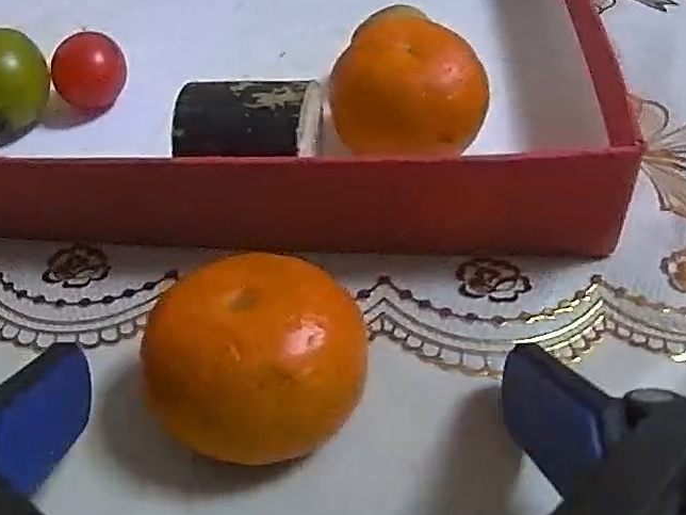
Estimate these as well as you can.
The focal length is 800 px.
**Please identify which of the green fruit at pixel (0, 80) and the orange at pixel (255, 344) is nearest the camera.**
That's the orange.

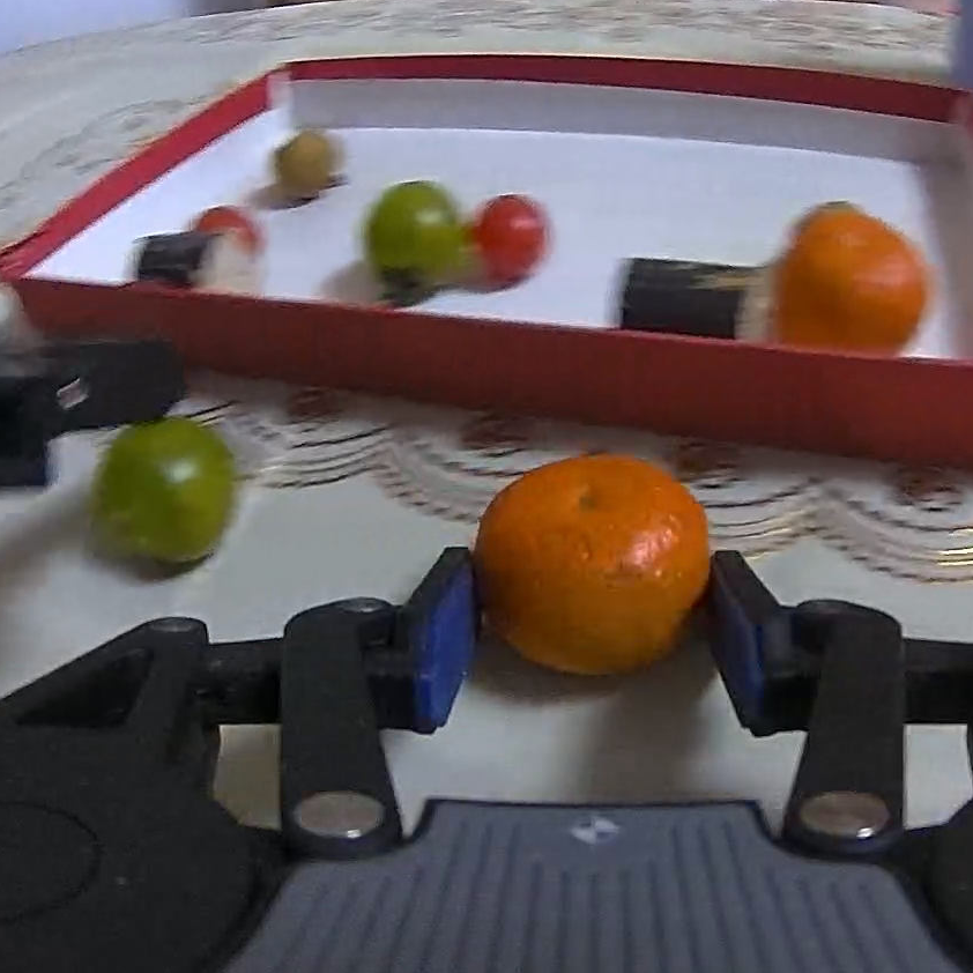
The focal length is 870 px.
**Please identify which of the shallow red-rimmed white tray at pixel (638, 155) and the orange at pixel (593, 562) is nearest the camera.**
That's the orange.

